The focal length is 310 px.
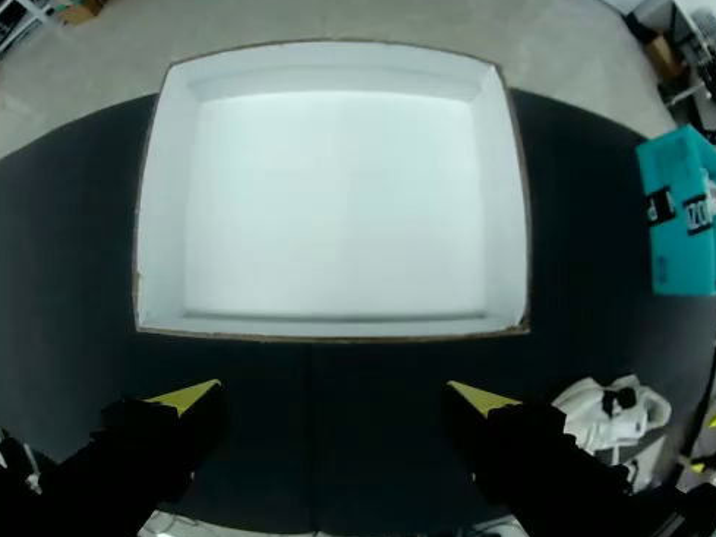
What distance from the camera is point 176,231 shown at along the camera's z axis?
0.313 metres

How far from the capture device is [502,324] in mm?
282

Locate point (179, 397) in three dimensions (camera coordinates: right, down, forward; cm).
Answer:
(-5.4, 4.0, 7.7)

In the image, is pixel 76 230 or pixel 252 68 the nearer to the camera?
pixel 252 68

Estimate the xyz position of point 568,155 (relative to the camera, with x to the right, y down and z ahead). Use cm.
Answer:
(32.9, -17.3, 37.5)

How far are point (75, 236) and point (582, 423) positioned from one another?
79.7 cm

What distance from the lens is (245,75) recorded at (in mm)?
299

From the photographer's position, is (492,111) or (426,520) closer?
(492,111)

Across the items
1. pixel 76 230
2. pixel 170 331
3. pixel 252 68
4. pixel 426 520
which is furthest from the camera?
pixel 426 520

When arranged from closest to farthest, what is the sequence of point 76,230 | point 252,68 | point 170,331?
point 170,331 → point 252,68 → point 76,230

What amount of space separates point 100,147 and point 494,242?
58.1 cm

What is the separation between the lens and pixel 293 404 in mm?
346

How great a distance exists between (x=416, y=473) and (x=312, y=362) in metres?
0.221

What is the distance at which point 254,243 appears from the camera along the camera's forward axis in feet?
1.118

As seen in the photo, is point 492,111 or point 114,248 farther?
point 114,248

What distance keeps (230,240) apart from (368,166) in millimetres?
184

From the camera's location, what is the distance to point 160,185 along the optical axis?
0.884 feet

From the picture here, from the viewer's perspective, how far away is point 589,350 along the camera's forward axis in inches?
14.71

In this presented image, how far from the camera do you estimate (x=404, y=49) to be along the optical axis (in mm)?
263

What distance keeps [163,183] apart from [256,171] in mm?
113

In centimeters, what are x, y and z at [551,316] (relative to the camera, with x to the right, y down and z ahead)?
(27.1, 6.6, 36.9)

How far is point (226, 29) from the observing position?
13.59 inches

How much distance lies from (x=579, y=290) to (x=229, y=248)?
0.482 m
